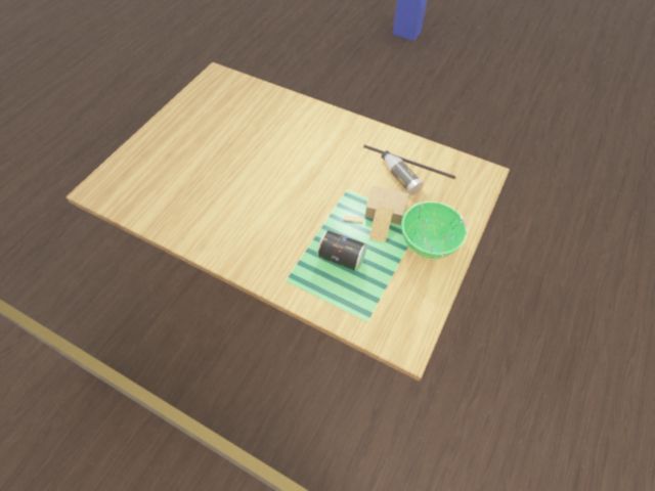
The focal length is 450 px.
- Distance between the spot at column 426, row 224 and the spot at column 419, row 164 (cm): 23.0
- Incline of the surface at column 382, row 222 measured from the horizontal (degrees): 34
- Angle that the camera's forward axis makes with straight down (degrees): 33
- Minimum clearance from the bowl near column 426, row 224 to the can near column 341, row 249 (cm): 9.4
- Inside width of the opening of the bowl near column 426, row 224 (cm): 15.3
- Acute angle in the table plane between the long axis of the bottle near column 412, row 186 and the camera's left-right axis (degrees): 59
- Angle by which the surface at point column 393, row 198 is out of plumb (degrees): 90
